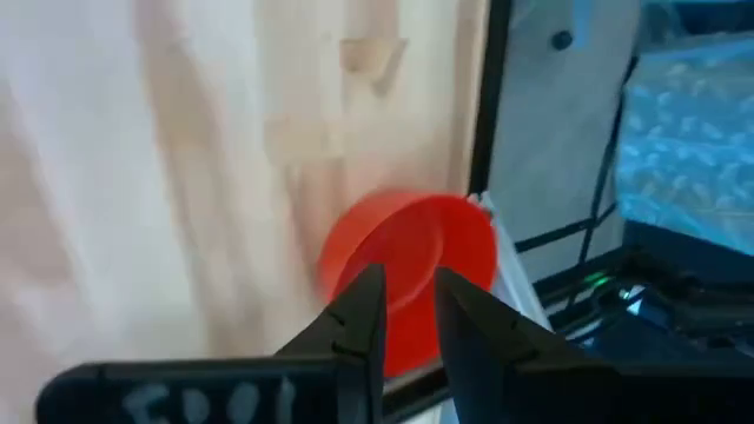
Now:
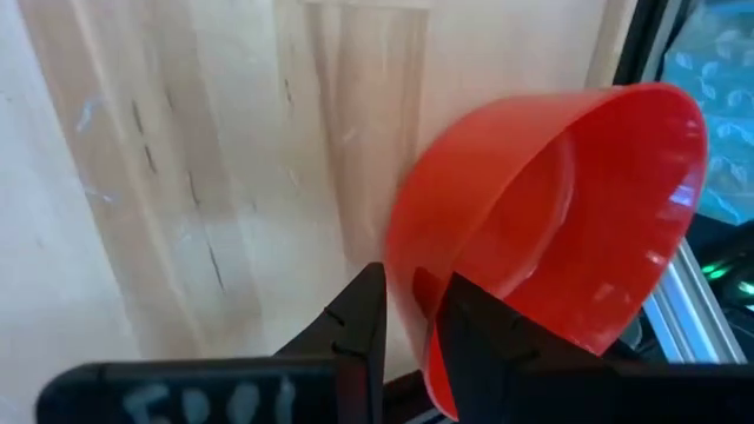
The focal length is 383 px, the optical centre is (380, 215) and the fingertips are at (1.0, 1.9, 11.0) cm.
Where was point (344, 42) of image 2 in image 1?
[303, 178]
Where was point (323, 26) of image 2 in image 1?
[291, 173]
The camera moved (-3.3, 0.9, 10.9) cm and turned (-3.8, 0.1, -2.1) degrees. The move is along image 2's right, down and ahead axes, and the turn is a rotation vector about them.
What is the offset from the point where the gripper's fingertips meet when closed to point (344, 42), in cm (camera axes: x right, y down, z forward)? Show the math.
In image 1: (303, 178)
Lens distortion: small
Without the rotation = (303, 178) rotated by (3.8, -0.1, 2.1) degrees = (304, 149)
Parallax in y = 149 − 42 = 107 px
Pixels from centre = 149 − 215 = -66 px
Depth = (focal length × move down − pixels from centre × move ahead) ÷ parallax = (383 × 0.9 − (-66) × 10.9) ÷ 107 = (344.7 − (-719.4)) ÷ 107 = 1064.1 ÷ 107 = 9.9 cm
Right of the camera = (x − centre x) × depth ÷ focal length = (344 − 380) × 9.9 ÷ 383 = -0.9 cm
Down from the camera = (y − centre y) × depth ÷ focal length = (42 − 215) × 9.9 ÷ 383 = -4.5 cm
From the fingertips = (right, down, depth) − fingertips = (-0.9, -4.5, 9.9) − (1.0, 1.9, 11.0) = (-1.9, -6.4, -1.1) cm
Between the fingers? no
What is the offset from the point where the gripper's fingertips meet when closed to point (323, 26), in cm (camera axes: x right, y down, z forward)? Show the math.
In image 1: (291, 173)
Lens distortion: small
Without the rotation = (291, 173) rotated by (3.8, -0.1, 2.1) degrees = (291, 144)
Parallax in y = 144 − 26 = 118 px
Pixels from centre = 144 − 215 = -71 px
Depth = (focal length × move down − pixels from centre × move ahead) ÷ parallax = (383 × 0.9 − (-71) × 10.9) ÷ 118 = (344.7 − (-773.9)) ÷ 118 = 1118.6 ÷ 118 = 9.5 cm
Right of the camera = (x − centre x) × depth ÷ focal length = (323 − 380) × 9.5 ÷ 383 = -1.4 cm
Down from the camera = (y − centre y) × depth ÷ focal length = (26 − 215) × 9.5 ÷ 383 = -4.7 cm
From the fingertips = (right, down, depth) − fingertips = (-1.4, -4.7, 9.5) − (1.0, 1.9, 11.0) = (-2.4, -6.6, -1.5) cm
Between the fingers? no
